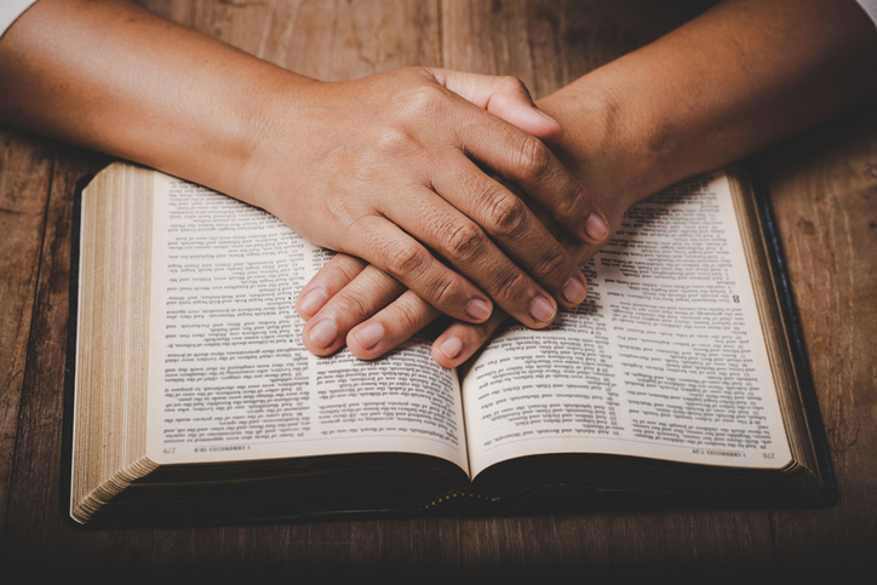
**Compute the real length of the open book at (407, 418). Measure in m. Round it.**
0.29 m

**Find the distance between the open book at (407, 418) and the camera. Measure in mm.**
246 mm

